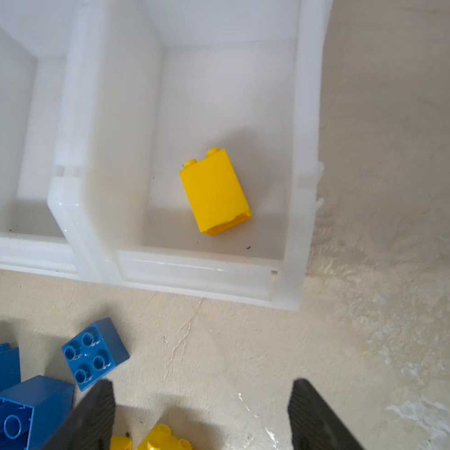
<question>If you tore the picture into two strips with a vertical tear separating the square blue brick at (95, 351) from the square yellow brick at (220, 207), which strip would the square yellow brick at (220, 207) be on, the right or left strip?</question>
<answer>right</answer>
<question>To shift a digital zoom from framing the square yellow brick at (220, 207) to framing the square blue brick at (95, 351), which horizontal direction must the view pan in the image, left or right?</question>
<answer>left</answer>
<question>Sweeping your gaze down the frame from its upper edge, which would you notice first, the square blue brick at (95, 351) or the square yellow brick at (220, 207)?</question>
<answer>the square yellow brick</answer>
